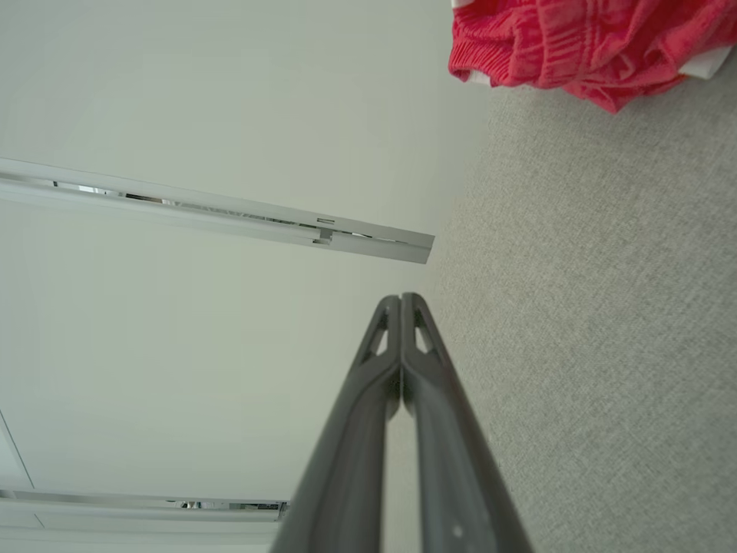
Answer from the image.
### Which one's further back, the spot at pixel 427,45 or the garment at 588,46?
the spot at pixel 427,45

### What's the as-the-crow-flies distance from the garment at 588,46 to the spot at pixel 551,533, in millimeters? Roughly is fine.
roughly 217 millimeters

### Is the separation between the spot at pixel 672,260 and the camera under 300 millimeters?
yes

### Need to know the nearer one: the spot at pixel 551,533 or the spot at pixel 530,130.
the spot at pixel 551,533

